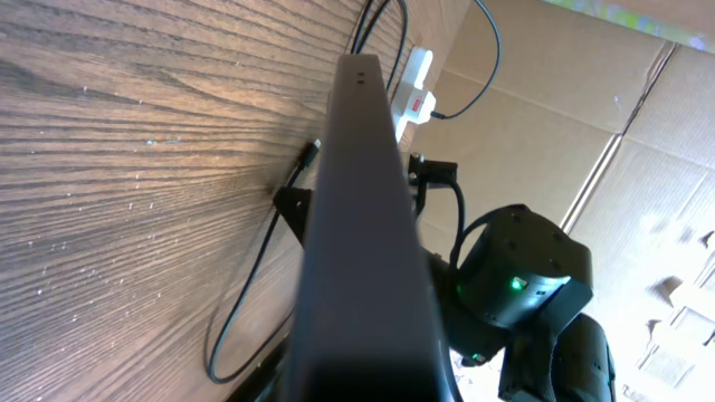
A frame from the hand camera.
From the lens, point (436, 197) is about 0.99m away.
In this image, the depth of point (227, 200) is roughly 0.25m.
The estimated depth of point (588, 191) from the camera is 0.88m.
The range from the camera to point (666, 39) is 0.80m.
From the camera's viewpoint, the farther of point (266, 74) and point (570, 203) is point (570, 203).
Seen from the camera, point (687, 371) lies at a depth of 0.88m.
